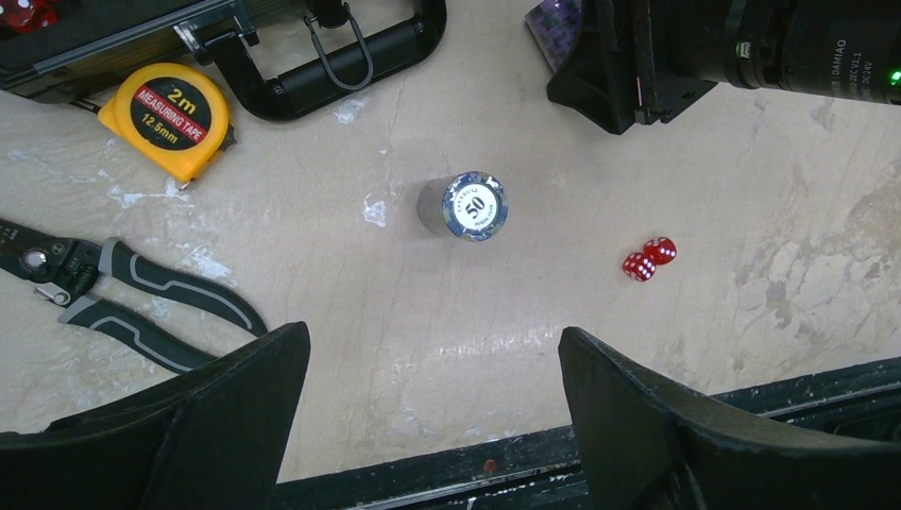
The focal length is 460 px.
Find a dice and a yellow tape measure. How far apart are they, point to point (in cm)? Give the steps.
Dice: pixel (640, 268), depth ≈ 35.8 cm
Yellow tape measure: pixel (167, 108), depth ≈ 25.2 cm
Offset across the image ≈ 31.8 cm
Depth offset = 35.8 - 25.2 = 10.6 cm
Distance = sqrt(offset across the image^2 + depth offset^2) = sqrt(31.8^2 + 10.6^2) = 33.5 cm
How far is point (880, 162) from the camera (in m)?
0.443
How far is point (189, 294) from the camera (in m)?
0.273
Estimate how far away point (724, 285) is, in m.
0.404
